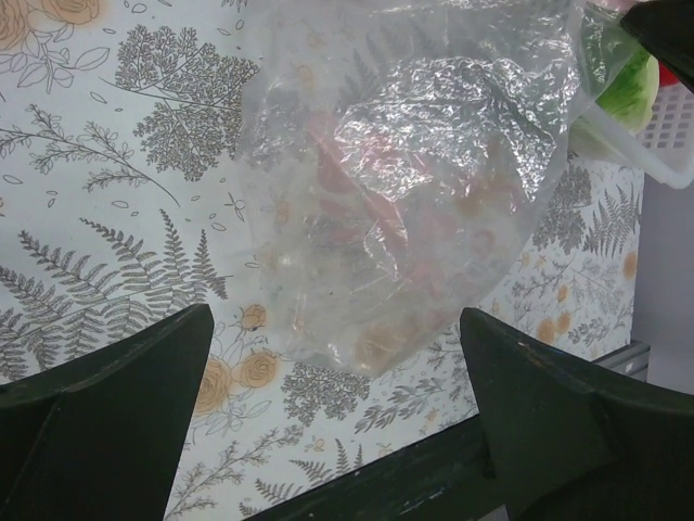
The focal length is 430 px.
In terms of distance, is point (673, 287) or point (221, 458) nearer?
point (221, 458)

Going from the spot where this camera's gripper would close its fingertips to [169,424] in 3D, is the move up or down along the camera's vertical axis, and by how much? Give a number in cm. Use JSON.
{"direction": "down", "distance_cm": 2.5}

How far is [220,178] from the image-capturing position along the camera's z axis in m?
0.278

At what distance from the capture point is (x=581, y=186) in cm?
51.5

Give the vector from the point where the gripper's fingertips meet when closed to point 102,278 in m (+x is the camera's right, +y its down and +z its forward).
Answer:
(-0.137, -0.010, 0.098)

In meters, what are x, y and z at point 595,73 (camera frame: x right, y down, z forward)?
(0.197, -0.146, 0.321)

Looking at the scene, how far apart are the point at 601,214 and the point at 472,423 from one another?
1.057 feet

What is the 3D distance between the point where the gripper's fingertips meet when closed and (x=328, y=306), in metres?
0.186

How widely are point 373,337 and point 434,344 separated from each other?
76 mm

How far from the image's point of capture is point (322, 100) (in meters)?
0.311

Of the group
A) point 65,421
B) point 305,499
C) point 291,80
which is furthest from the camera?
point 305,499

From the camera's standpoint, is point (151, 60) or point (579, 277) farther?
point (579, 277)

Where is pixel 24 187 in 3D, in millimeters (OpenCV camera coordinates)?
(-166, -41, 222)

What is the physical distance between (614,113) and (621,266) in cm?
30.4

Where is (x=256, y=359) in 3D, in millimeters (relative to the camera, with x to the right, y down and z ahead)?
(-59, 69, 308)

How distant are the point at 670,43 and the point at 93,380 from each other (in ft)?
1.101

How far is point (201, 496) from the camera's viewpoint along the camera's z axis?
0.297 metres

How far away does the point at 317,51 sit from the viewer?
11.95 inches

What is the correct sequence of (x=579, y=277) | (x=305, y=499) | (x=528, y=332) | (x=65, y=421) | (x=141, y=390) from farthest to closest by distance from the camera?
(x=579, y=277), (x=528, y=332), (x=305, y=499), (x=141, y=390), (x=65, y=421)

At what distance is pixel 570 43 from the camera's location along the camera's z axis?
29.6 centimetres

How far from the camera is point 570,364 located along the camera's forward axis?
0.092m

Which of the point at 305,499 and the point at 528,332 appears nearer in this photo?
the point at 305,499

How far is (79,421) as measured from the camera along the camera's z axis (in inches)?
2.96

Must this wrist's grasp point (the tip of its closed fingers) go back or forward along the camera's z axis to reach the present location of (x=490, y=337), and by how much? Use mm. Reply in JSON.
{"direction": "back", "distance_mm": 30}

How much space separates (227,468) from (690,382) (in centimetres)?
69.4

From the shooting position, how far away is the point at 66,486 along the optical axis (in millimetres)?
72

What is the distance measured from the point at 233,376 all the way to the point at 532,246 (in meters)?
0.355
